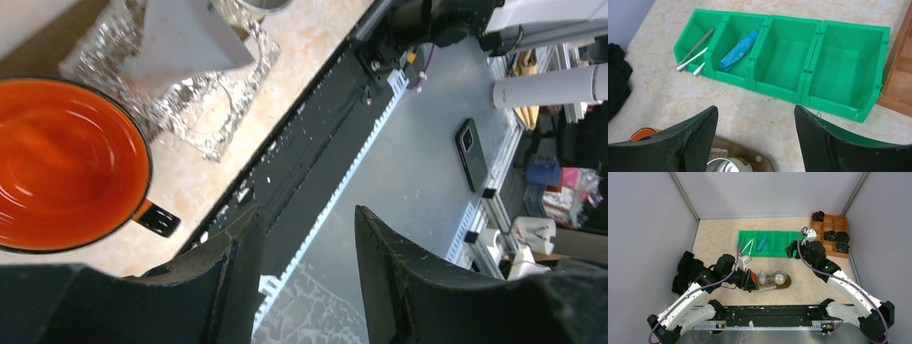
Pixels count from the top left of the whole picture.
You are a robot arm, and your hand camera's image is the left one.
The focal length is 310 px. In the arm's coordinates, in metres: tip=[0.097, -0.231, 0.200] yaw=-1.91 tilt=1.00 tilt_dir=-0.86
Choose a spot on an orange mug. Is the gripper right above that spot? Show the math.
Orange mug: pixel (64, 165)
Spot straight below the gripper: (188, 182)
Offset right in the image ≈ -0.095 m
Offset up in the image ≈ 0.020 m
Image right, in the arm's axes = (cos(yaw), sin(yaw)) = (cos(-1.91), sin(-1.91)) = (-0.333, -0.943)
Image up, in the arm's axes = (-sin(yaw), cos(yaw)) = (0.943, -0.333)
Move = offset right × image right + offset up × image up = -0.095 × (-0.333, -0.943) + 0.020 × (0.943, -0.333) = (0.050, 0.083) m
New position = tip + move = (0.097, -0.231) + (0.050, 0.083) = (0.147, -0.148) m
Distance to move = √(0.050² + 0.083²) = 0.097 m
Lined up (within 0.02 m)? 0.097 ≥ 0.02, so no
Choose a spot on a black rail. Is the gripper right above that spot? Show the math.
Black rail: pixel (308, 129)
Spot straight below the gripper: (188, 182)
Offset right in the image ≈ 0.151 m
Offset up in the image ≈ 0.060 m
Image right, in the arm's axes = (cos(yaw), sin(yaw)) = (cos(-1.91), sin(-1.91)) = (-0.333, -0.943)
Image up, in the arm's axes = (-sin(yaw), cos(yaw)) = (0.943, -0.333)
Move = offset right × image right + offset up × image up = 0.151 × (-0.333, -0.943) + 0.060 × (0.943, -0.333) = (0.006, -0.162) m
New position = tip + move = (0.097, -0.231) + (0.006, -0.162) = (0.103, -0.393) m
Distance to move = √(0.006² + (-0.162)²) = 0.162 m
Lined up (within 0.02 m)? 0.162 ≥ 0.02, so no
